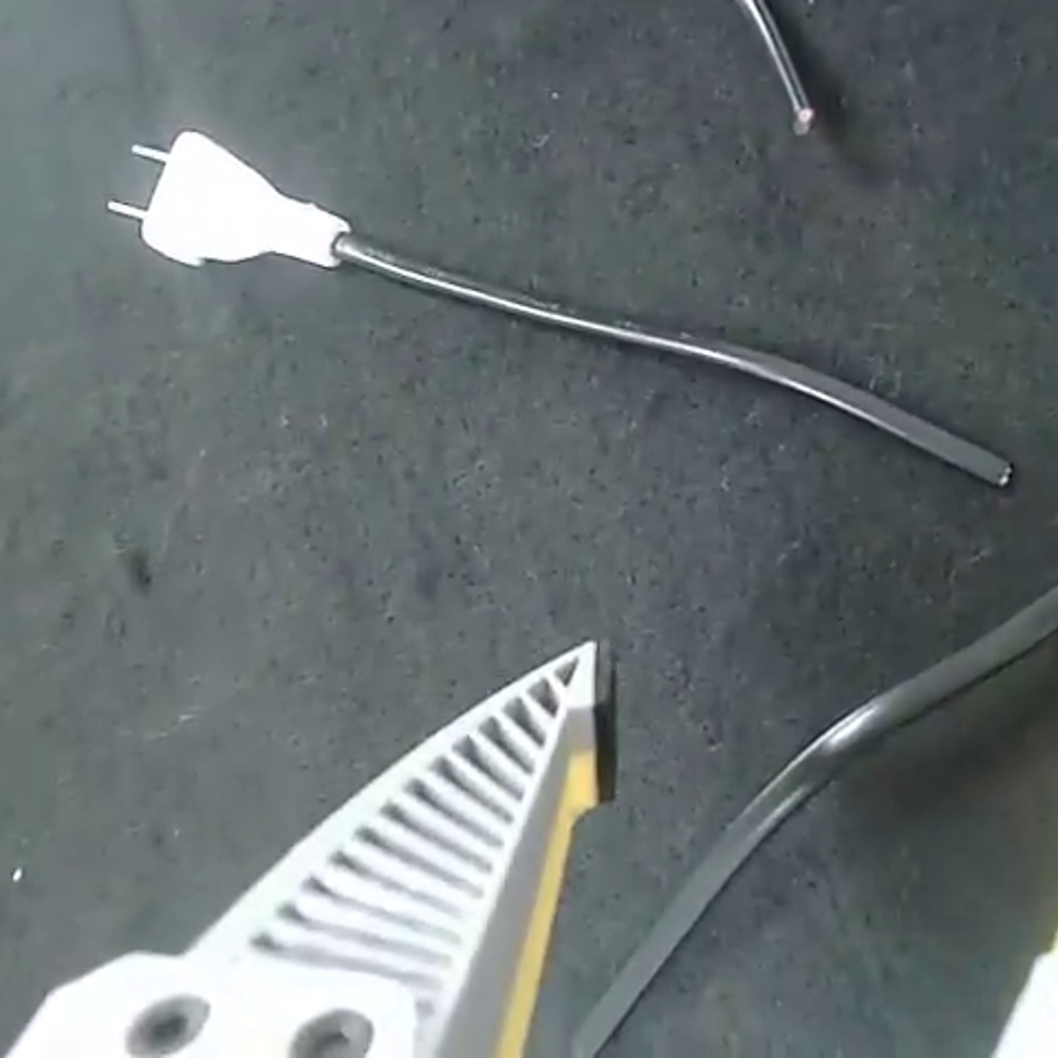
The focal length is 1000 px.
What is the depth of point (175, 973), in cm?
7.5
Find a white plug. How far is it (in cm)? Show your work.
Location: (212, 210)
Endpoints: (199, 264), (256, 172)
Apparent size = √((256 - 199)² + (264 - 172)²) = 108 px
True size ≈ 2.1 cm
Depth = focal length · true size / apparent size = 1000 · 2.1 / 108 = 19.4 cm
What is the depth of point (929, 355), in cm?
15.7
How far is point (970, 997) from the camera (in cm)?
14.1
